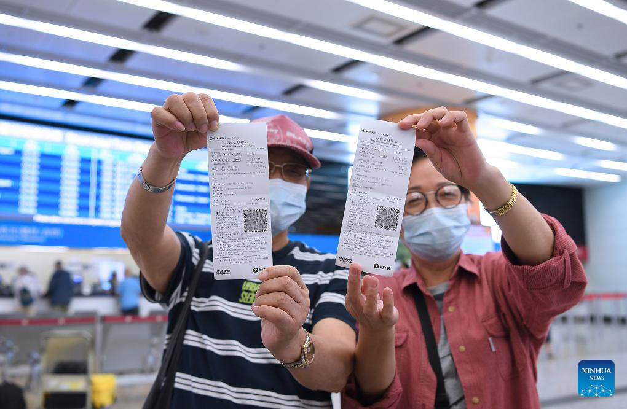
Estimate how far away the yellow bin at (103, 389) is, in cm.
471.1
